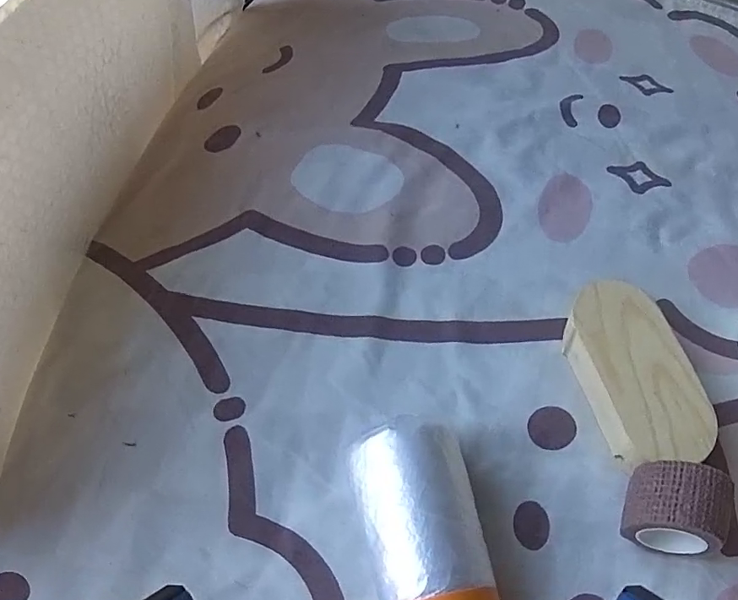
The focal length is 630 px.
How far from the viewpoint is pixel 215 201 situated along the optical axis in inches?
14.01

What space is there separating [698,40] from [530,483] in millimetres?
390

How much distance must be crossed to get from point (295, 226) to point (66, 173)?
0.430 feet

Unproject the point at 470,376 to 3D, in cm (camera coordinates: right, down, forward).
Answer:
(4.5, 3.3, 27.5)

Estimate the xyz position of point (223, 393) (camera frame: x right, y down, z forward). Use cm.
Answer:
(-6.8, 4.2, 28.4)

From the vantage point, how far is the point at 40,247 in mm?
302

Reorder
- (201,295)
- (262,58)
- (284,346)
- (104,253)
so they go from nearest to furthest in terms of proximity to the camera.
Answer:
(284,346)
(201,295)
(104,253)
(262,58)

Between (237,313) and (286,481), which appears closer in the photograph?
(286,481)

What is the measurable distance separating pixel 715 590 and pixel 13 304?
0.354 m

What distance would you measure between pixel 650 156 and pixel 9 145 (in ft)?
1.134

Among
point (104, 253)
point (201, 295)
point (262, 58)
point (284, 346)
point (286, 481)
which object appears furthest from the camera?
point (262, 58)

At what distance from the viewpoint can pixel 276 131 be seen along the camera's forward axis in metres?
0.381

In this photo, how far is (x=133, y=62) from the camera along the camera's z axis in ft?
1.149

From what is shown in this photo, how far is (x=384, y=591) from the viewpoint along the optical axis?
0.654 ft

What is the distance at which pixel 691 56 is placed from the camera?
1.351 ft

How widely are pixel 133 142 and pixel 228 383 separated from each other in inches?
7.65

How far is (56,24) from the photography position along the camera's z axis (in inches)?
10.84

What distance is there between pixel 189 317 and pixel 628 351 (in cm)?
21.0

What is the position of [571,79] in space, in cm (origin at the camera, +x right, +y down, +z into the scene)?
(13.1, -15.4, 39.2)

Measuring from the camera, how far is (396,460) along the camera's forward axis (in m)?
0.219

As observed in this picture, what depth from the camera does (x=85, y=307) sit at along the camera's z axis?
329mm

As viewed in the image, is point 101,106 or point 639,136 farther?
point 639,136

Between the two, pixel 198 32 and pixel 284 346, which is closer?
pixel 284 346
